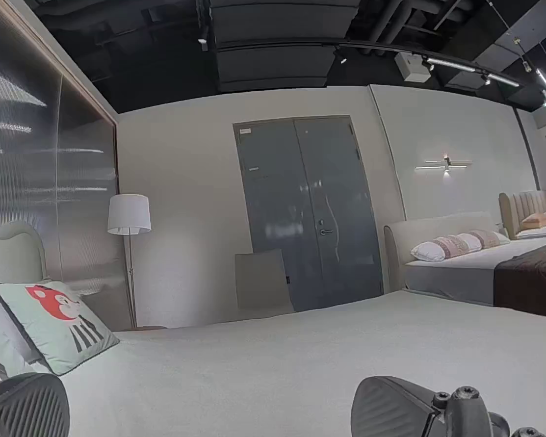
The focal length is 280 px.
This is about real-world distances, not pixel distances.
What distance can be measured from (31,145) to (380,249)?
3.435m

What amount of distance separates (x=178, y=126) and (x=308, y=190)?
1647mm

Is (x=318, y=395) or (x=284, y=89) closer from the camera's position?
(x=318, y=395)

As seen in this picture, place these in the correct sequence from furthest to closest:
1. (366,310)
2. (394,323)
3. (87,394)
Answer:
(366,310), (394,323), (87,394)

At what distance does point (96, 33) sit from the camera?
8.256ft

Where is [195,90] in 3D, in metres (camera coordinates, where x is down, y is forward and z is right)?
(-1.582, 3.099, -0.873)

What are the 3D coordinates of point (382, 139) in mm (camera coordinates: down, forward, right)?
(-1013, 3364, 1415)

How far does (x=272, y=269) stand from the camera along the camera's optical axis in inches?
80.06

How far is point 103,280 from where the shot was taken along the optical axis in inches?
80.81

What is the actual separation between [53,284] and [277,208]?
7.799ft

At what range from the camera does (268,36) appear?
2.348 meters

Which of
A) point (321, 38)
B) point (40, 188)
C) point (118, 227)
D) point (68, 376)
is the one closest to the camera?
point (68, 376)

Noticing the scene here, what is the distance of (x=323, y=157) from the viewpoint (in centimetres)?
319.6

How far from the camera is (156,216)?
9.104 ft

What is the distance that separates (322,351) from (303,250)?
2258 mm

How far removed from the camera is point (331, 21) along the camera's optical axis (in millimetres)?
2229

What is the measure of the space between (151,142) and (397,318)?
2.973 m

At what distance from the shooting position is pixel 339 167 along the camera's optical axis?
10.524 ft

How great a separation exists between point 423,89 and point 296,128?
225.7cm

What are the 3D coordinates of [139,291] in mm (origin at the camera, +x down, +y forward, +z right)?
(750, 2569, -1367)

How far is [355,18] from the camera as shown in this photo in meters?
3.209

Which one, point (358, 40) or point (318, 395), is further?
point (358, 40)
